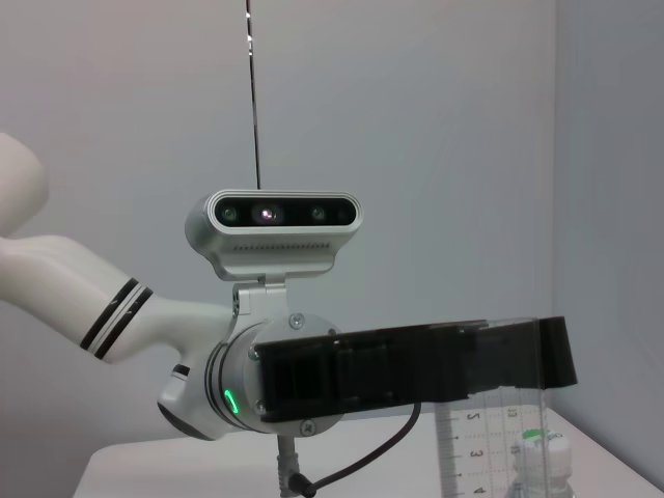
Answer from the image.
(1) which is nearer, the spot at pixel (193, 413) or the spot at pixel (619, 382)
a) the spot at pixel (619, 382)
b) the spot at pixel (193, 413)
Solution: b) the spot at pixel (193, 413)
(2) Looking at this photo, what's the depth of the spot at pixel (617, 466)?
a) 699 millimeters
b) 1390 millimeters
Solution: a) 699 millimeters
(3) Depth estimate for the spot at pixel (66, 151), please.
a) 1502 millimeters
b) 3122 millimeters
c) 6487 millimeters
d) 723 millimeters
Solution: d) 723 millimeters
